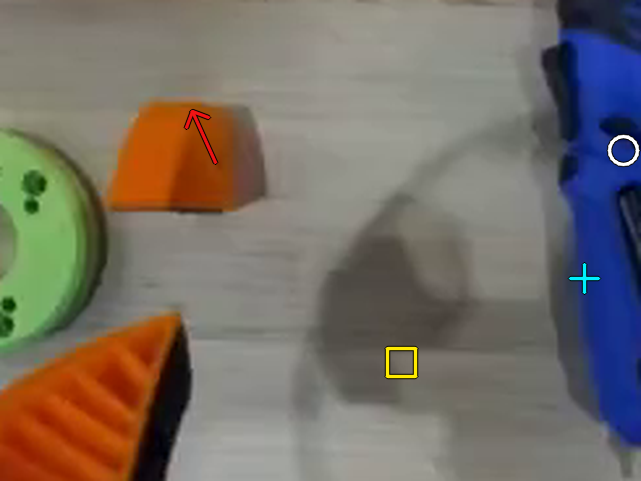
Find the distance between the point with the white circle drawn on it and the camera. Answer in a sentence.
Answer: In this image, the depth of the point with the white circle drawn on it is roughly 33.0 centimetres.
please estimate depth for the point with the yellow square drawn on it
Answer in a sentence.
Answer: In camera coordinates, the point with the yellow square drawn on it has a depth of 38.3 centimetres.
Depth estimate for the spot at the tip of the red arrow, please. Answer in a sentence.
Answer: The z-distance from the camera to the spot at the tip of the red arrow is 34.3 centimetres.
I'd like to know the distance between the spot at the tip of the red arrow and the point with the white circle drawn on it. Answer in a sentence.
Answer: The 3D distance between the spot at the tip of the red arrow and the point with the white circle drawn on it comes to 15.2 centimetres.
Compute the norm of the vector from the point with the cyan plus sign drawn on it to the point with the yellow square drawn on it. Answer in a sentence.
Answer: distance from the point with the cyan plus sign drawn on it to the point with the yellow square drawn on it is roughly 8.4 centimetres
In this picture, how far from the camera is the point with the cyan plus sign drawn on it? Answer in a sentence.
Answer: The range from the camera to the point with the cyan plus sign drawn on it is 34.1 centimetres.
